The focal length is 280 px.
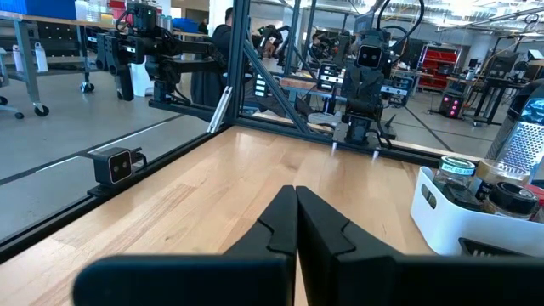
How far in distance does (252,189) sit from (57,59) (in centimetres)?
424.6

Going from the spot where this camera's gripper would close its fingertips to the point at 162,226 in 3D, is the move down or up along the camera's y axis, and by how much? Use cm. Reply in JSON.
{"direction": "down", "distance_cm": 8.0}

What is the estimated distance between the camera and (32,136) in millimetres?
2518

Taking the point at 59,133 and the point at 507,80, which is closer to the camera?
the point at 59,133

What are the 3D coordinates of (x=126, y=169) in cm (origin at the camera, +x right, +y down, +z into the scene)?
(-22.6, 2.9, 43.2)

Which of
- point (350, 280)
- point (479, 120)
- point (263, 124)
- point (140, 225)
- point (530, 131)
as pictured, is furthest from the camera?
point (479, 120)

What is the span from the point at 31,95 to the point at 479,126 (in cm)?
679.5

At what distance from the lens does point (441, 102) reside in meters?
5.298

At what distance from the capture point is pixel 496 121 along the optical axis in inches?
211.25

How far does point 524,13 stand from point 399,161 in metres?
5.628

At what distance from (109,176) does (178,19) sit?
15.475 ft

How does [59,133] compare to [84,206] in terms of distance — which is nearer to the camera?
[84,206]

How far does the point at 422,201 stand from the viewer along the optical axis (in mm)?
429

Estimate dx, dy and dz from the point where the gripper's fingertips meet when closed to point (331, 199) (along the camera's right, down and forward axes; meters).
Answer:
(0.097, 0.066, 0.375)

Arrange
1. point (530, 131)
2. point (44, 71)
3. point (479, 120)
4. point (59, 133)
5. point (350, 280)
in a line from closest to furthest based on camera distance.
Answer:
1. point (350, 280)
2. point (530, 131)
3. point (59, 133)
4. point (44, 71)
5. point (479, 120)

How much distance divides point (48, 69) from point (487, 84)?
682.6 cm

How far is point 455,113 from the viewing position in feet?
17.244

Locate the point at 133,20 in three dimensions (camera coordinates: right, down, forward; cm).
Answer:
(-33.1, -31.5, 66.4)

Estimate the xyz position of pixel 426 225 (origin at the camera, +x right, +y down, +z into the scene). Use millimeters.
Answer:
(230, 110, 405)

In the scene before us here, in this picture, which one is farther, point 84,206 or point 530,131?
point 530,131

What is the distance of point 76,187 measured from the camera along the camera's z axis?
1861 millimetres

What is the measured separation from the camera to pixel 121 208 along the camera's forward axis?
0.384 m

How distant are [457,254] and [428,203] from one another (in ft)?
0.246

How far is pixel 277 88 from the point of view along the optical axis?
747 millimetres

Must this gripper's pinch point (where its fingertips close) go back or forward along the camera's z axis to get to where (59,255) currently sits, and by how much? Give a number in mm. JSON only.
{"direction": "forward", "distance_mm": 188}

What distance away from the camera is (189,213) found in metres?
0.395

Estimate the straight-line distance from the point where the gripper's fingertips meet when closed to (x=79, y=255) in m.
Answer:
0.307
